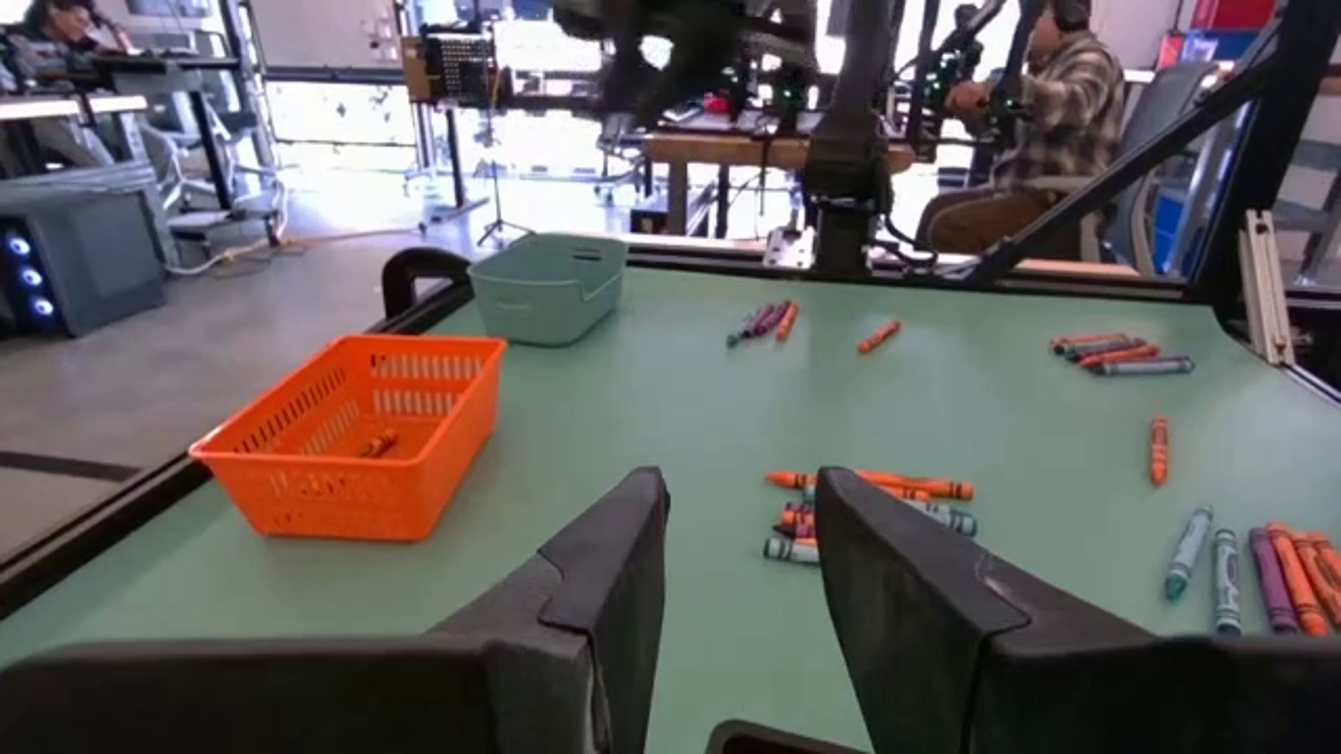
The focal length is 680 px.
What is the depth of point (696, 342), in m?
0.604
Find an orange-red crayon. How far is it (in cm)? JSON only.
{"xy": [1291, 568], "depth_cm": 33.4}
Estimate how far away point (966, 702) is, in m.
0.061
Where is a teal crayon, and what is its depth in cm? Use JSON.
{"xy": [1189, 545], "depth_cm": 35.3}
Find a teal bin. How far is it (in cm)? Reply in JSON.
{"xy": [547, 313], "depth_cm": 58.0}
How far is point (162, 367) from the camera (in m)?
2.431
